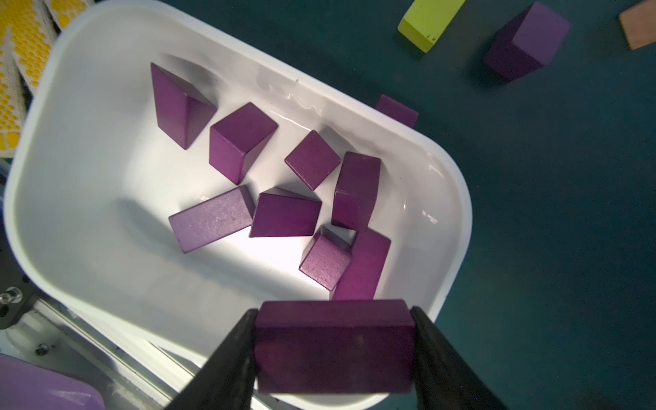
In real life, the purple cube located at x=240, y=135 is about 5.5 centimetres long.
The stray purple brick located at x=222, y=215 and the purple cube located at x=240, y=135 sit about 5.8 centimetres from each other.
